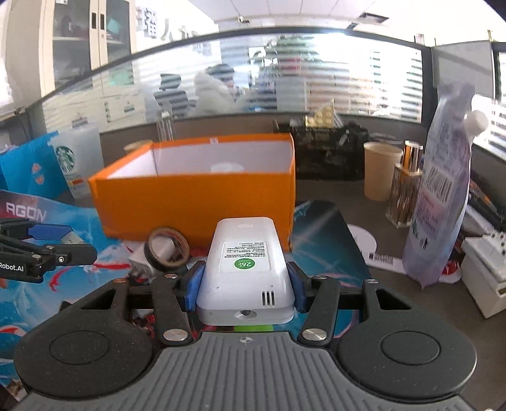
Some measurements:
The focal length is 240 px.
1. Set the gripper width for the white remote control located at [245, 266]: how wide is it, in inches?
1.7in.
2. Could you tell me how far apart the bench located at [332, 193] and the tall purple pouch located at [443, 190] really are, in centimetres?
26.1cm.
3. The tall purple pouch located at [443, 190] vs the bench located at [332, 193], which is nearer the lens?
The tall purple pouch.
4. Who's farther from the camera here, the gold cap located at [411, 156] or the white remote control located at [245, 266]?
The gold cap.
